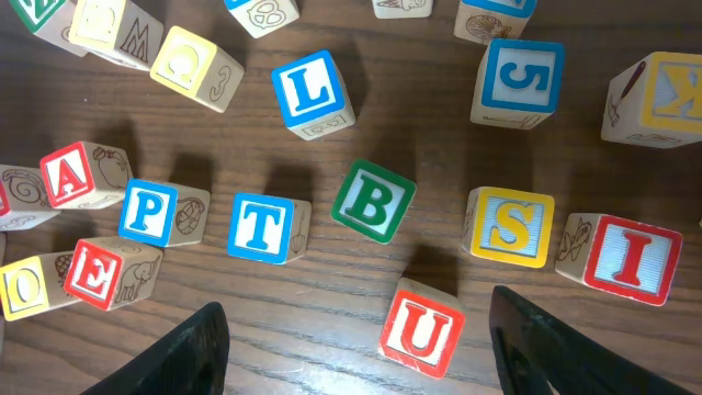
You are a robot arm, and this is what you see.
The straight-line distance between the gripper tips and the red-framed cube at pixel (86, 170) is 0.17 m.
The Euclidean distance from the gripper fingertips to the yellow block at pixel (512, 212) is 0.09 m.
